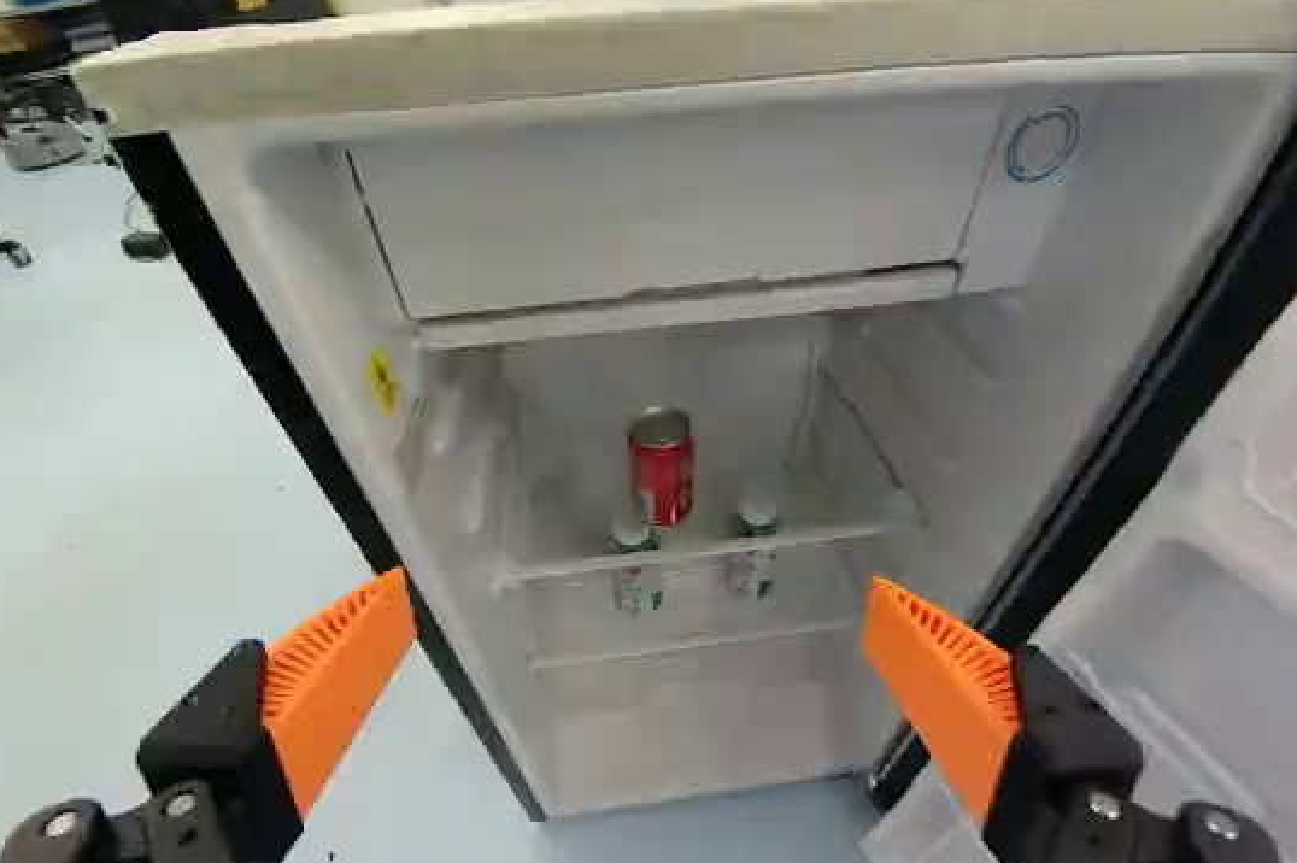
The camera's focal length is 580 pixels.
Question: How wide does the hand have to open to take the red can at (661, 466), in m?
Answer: About 0.056 metres.

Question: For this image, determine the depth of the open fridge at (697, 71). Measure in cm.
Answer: Depth: 19.6 centimetres.

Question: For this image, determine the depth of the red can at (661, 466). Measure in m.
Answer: Close to 0.498 metres.

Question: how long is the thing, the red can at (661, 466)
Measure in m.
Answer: 0.111 metres end to end.

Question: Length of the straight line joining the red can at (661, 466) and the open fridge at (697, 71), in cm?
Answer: They're about 33.3 centimetres apart.

